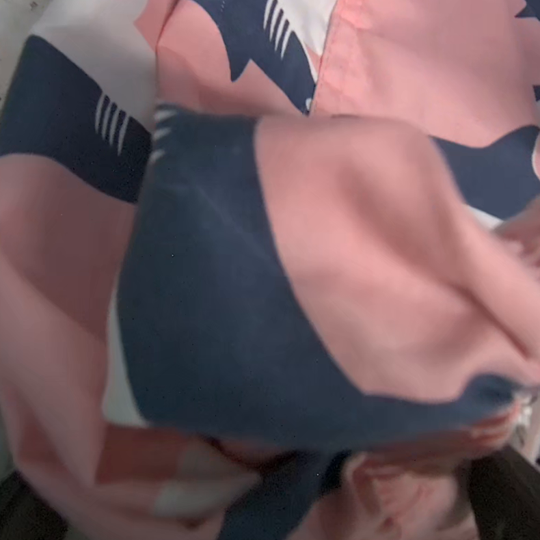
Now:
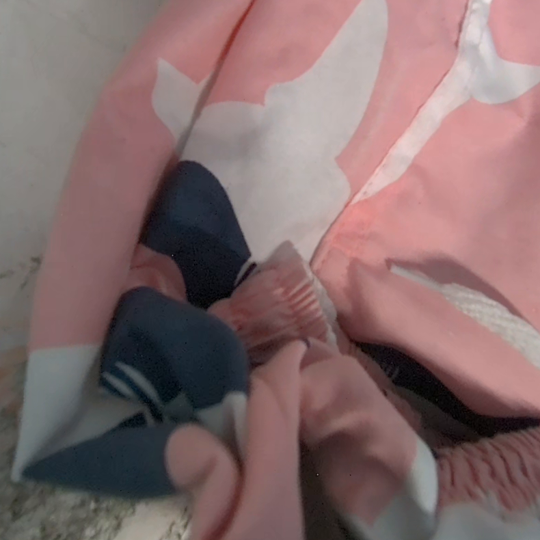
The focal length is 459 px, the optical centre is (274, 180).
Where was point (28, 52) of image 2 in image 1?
out of view
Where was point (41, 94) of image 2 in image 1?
out of view
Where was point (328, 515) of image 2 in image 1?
on the gripper
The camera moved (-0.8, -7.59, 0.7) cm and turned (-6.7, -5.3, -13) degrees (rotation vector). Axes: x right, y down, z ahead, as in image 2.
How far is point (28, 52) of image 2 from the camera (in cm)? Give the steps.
Match in image 1: out of view, so can't triangulate
Depth by eye ≈ 10.3 cm
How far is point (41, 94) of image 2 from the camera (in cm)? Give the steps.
Match in image 1: out of view, so can't triangulate
Depth by eye ≈ 10.4 cm
